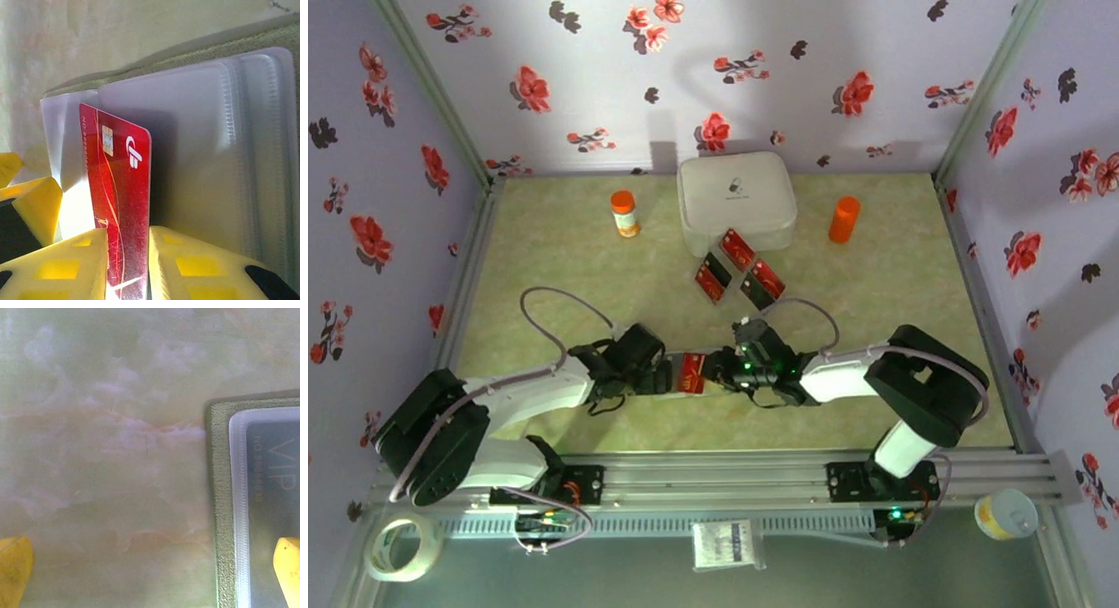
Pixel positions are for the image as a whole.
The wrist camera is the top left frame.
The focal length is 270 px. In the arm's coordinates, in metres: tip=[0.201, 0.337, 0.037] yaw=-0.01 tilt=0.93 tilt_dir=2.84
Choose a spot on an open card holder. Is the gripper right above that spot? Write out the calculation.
Open card holder: at (209, 141)
Going straight down, the gripper lands at: (138, 235)
Offset right in the image ~ 0.016 m
Offset up in the image ~ 0.034 m
Image right, in the arm's axes = (cos(yaw), sin(yaw)) = (cos(-0.01), sin(-0.01)) = (1.000, -0.010)
Image up, in the arm's axes = (-sin(yaw), cos(yaw)) = (0.010, 1.000)
Move = offset right * image right + offset up * image up = 0.016 * (1.000, -0.010) + 0.034 * (0.010, 1.000) = (0.016, 0.034) m
New position = tip + move = (0.201, 0.337) + (0.016, 0.034) = (0.217, 0.371) m
Distance to move = sqrt(0.016**2 + 0.034**2) = 0.038 m
Lined up (within 0.02 m)? 0.038 >= 0.02, so no
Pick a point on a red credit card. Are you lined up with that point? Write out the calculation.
Red credit card: at (118, 204)
Going straight down, the gripper lands at: (138, 235)
Offset right in the image ~ -0.013 m
Offset up in the image ~ 0.007 m
Image right, in the arm's axes = (cos(yaw), sin(yaw)) = (cos(-0.01), sin(-0.01)) = (1.000, -0.010)
Image up, in the arm's axes = (-sin(yaw), cos(yaw)) = (0.010, 1.000)
Move = offset right * image right + offset up * image up = -0.013 * (1.000, -0.010) + 0.007 * (0.010, 1.000) = (-0.013, 0.007) m
New position = tip + move = (0.201, 0.337) + (-0.013, 0.007) = (0.188, 0.344) m
Distance to move = sqrt((-0.013)**2 + 0.007**2) = 0.015 m
Lined up (within 0.02 m)? 0.015 < 0.02, so yes
